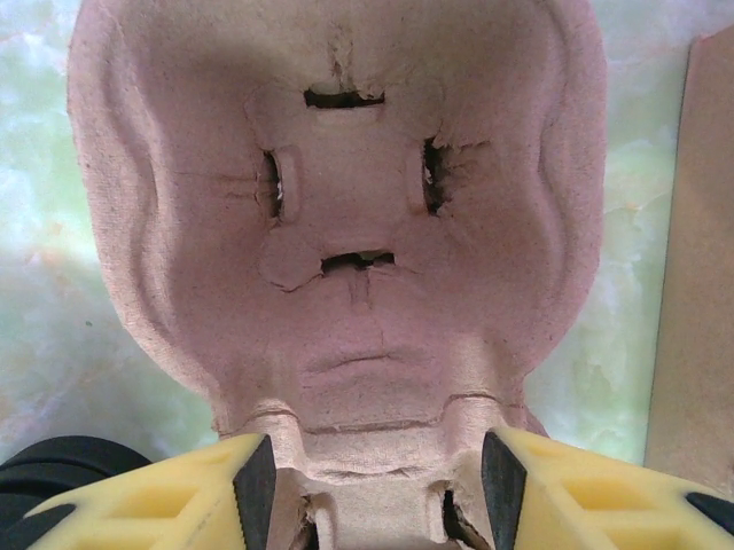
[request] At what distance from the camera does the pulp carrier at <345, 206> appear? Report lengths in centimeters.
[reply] 13.1 cm.
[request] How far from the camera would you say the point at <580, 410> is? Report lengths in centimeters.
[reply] 18.8 cm.
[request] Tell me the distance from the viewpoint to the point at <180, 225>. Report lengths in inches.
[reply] 3.8 in.
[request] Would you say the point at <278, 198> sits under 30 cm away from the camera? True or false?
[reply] True.
